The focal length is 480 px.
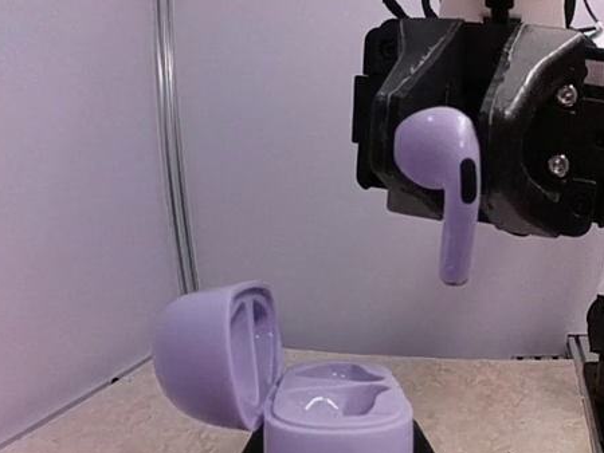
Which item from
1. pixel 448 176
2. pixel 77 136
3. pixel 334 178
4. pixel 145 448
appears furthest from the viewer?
pixel 334 178

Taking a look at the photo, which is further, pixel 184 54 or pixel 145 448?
pixel 184 54

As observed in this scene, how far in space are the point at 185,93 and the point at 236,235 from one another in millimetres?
305

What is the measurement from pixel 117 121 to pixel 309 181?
369 mm

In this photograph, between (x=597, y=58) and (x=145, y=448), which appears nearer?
(x=597, y=58)

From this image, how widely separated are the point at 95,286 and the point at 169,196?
259mm

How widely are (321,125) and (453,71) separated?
693 mm

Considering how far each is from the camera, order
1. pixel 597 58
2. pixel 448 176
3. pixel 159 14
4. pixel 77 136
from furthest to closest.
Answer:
pixel 159 14 > pixel 77 136 > pixel 597 58 > pixel 448 176

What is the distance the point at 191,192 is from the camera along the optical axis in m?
0.951

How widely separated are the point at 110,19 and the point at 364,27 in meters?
0.462

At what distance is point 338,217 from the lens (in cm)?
83.3

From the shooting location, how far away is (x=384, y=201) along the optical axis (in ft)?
2.600

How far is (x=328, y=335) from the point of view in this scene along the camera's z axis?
885 millimetres

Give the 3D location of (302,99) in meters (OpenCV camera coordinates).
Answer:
(0.000, -0.223, 0.818)

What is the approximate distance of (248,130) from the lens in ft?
2.863

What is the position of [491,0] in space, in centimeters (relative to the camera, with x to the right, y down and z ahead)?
(6.6, -8.0, 14.5)

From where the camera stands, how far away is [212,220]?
0.942 metres

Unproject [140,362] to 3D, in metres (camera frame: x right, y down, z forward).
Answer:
(-0.308, 0.259, 0.844)

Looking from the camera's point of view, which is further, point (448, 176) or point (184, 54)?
point (184, 54)

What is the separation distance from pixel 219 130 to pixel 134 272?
31.6cm

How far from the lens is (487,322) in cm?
75.8

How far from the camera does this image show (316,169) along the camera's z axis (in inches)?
32.79

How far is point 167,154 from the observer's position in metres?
0.930
